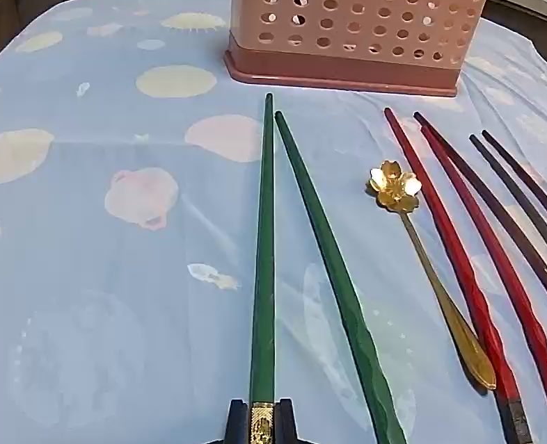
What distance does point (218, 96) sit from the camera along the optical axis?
26.2 centimetres

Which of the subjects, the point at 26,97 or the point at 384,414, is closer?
the point at 384,414

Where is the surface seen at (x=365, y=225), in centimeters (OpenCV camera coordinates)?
(4.1, 0.1, 18.8)

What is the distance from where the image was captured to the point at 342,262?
0.168 meters

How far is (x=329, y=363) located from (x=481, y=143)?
0.668 feet

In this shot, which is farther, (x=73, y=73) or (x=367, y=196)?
(x=73, y=73)

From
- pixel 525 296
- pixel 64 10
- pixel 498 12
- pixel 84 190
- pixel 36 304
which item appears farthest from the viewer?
pixel 498 12

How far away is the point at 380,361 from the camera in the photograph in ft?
0.456

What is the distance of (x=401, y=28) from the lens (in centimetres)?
27.0

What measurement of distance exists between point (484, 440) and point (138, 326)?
0.127 meters

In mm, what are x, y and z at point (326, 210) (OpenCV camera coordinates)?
(24, -5, 192)

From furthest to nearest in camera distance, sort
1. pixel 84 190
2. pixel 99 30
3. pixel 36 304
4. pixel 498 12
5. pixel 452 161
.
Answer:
pixel 498 12, pixel 99 30, pixel 452 161, pixel 84 190, pixel 36 304

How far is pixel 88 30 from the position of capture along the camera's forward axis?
1.168ft

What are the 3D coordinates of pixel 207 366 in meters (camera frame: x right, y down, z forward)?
(-0.021, 0.046, 0.131)

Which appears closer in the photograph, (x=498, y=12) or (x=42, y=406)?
(x=42, y=406)

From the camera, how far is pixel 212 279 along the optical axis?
0.516 feet

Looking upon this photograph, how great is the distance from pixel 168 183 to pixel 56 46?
0.791ft

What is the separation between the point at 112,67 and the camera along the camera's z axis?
289mm

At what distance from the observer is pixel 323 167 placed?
8.49 inches

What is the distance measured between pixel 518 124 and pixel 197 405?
0.321 metres

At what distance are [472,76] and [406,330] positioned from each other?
314 millimetres

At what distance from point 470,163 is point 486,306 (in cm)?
11.6

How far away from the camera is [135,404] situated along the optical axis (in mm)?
119
